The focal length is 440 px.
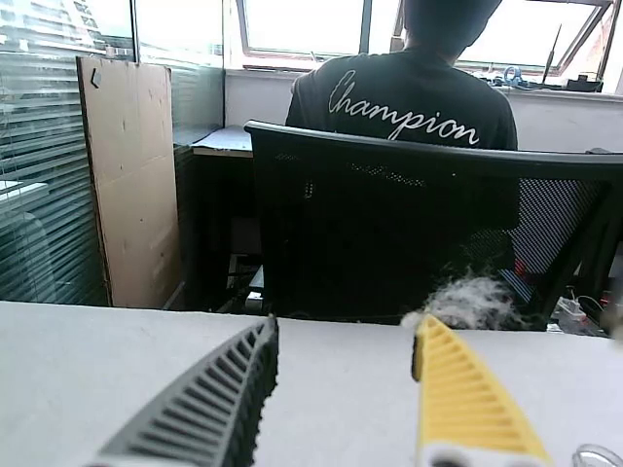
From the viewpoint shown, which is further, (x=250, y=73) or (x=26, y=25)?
(x=250, y=73)

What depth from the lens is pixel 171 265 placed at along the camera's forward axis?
4.388ft

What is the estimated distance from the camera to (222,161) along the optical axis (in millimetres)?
1875

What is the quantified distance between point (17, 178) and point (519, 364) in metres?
0.796

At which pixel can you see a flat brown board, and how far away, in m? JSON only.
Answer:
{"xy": [131, 186], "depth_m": 1.056}

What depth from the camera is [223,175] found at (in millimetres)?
1911

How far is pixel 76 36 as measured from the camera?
33.80 inches

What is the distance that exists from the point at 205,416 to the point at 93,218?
37.33 inches

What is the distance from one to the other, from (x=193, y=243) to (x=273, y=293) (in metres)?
0.953

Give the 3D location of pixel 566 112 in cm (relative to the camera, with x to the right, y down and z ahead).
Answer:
(110.8, -53.4, 192.4)

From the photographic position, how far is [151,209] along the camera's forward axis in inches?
46.04

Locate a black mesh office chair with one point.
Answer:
[389, 234]

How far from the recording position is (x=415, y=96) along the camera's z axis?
744 mm

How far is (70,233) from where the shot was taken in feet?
2.831

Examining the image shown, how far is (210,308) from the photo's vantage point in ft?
5.744

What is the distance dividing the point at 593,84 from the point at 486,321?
5.866 ft

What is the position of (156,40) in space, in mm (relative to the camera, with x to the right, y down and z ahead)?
(-418, -520, 1181)

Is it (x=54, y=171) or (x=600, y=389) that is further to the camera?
(x=54, y=171)

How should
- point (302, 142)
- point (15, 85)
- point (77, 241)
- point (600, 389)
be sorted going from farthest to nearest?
point (77, 241)
point (15, 85)
point (302, 142)
point (600, 389)
